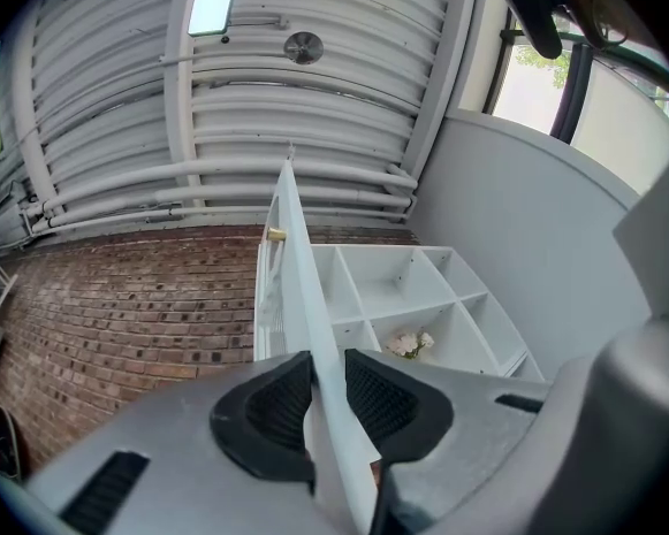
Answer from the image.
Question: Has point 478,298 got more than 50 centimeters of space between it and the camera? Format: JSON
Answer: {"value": true}

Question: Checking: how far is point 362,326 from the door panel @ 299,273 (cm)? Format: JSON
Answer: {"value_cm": 37.3}

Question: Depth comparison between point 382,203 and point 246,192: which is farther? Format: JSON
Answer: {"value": "point 382,203"}

